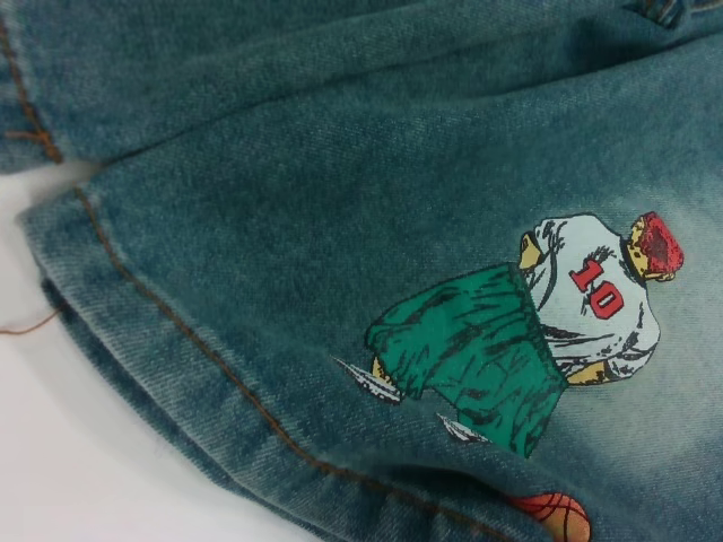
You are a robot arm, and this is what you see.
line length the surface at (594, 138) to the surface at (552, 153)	0.02 m
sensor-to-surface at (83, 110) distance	0.16 m
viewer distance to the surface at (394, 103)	0.20 m
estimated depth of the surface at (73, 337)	0.16 m
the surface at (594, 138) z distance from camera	0.24 m
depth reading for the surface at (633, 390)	0.23 m
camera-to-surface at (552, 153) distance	0.23 m
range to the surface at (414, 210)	0.20 m
